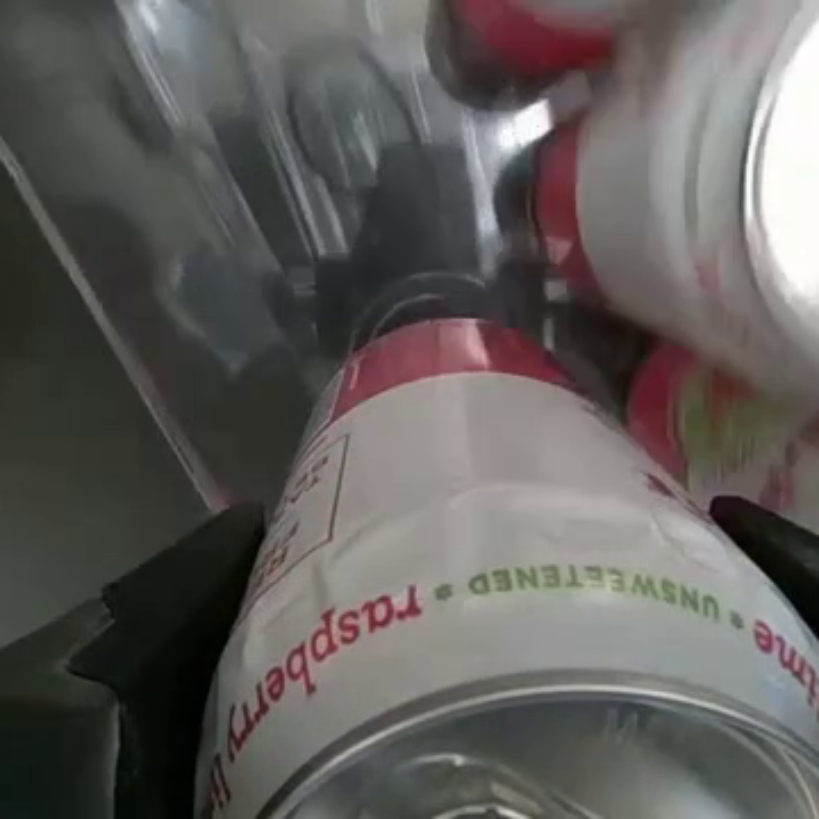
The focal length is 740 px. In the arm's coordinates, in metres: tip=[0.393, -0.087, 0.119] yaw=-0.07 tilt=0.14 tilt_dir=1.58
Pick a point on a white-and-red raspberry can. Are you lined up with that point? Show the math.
White-and-red raspberry can: pixel (531, 615)
Going straight down, the gripper lands at: (473, 537)
Error right in the image ≈ 0.001 m
Error up in the image ≈ 0.013 m (measured parallel to the ground, though from here the point appears below the landing spot)
Image right, in the arm's axes = (cos(yaw), sin(yaw)) = (cos(-0.07), sin(-0.07)) = (0.998, -0.070)
Image up, in the arm's axes = (-sin(yaw), cos(yaw)) = (0.070, 0.998)
Move = error right × image right + error up × image up = 0.001 × (0.998, -0.070) + 0.013 × (0.070, 0.998) = (0.002, 0.013) m
Goal = tip + move = (0.393, -0.087) + (0.002, 0.013) = (0.395, -0.074) m
Length of the move = √(0.002² + 0.013²) = 0.013 m
Lined up (within 0.02 m)? 0.013 < 0.02, so yes
